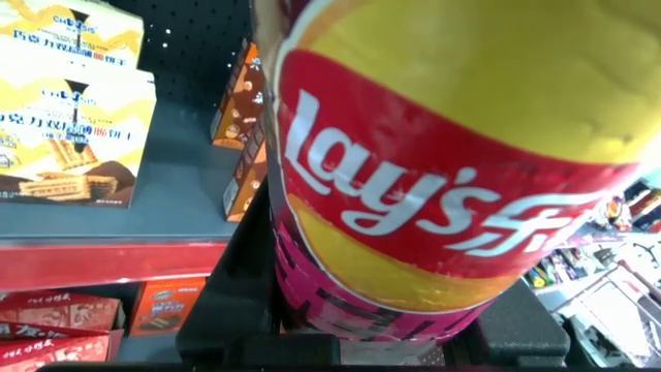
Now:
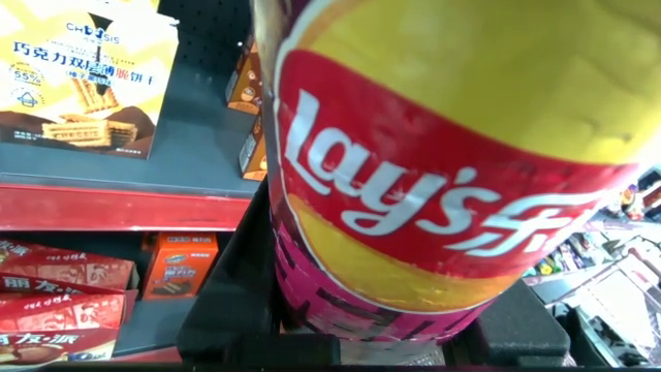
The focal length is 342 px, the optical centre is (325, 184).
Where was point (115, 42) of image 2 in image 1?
[92, 104]
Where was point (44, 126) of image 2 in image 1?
[21, 185]
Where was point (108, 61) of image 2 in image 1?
[86, 121]
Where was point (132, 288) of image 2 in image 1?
[118, 328]
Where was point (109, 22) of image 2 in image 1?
[86, 86]
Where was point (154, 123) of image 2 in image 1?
[134, 174]
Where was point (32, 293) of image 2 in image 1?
[12, 340]
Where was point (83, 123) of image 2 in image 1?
[61, 179]
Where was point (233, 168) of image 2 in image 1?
[217, 211]
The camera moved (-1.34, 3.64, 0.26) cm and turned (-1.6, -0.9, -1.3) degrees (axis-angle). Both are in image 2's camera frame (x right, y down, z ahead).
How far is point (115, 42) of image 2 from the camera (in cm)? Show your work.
Same point in image 1: (92, 104)
Lens distortion: small
Without the rotation = (92, 104) rotated by (1.6, 0.9, 1.3) degrees = (100, 90)
Parallax in y = 90 − 42 = 48 px
Pixels from centre = 90 − 184 = -94 px
Depth = (focal length × move down − pixels from centre × move ahead) / parallax = (342 × 3.64 − (-94) × 0.26) / 48 = (1244.88 − (-24.44)) / 48 = 1269.32 / 48 = 26.4 cm
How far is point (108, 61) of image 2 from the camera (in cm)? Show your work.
Same point in image 1: (86, 121)
Lens distortion: small
Without the rotation = (86, 121) rotated by (1.6, 0.9, 1.3) degrees = (94, 106)
Parallax in y = 106 − 61 = 45 px
Pixels from centre = 106 − 184 = -78 px
Depth = (focal length × move down − pixels from centre × move ahead) / parallax = (342 × 3.64 − (-78) × 0.26) / 45 = (1244.88 − (-20.28)) / 45 = 1265.16 / 45 = 28.1 cm
